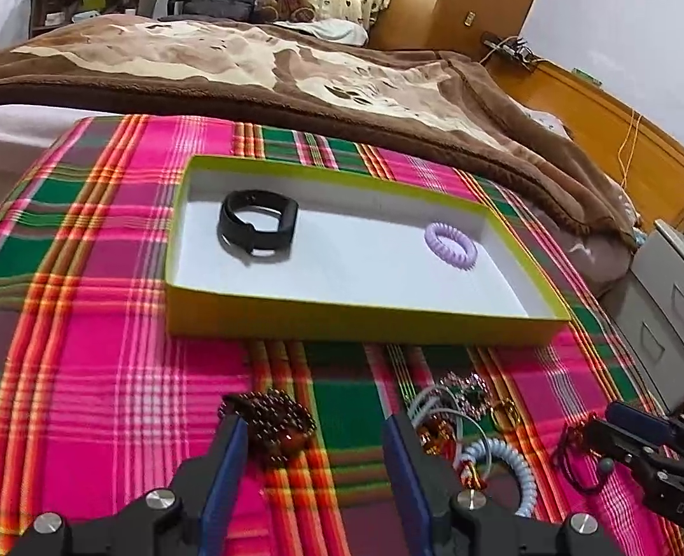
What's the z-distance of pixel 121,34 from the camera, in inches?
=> 36.6in
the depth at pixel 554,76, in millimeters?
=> 1512mm
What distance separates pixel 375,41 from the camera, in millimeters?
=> 2277mm
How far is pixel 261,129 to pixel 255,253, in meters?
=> 0.230m
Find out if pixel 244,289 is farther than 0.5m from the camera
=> no
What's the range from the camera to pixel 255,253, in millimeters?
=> 251mm
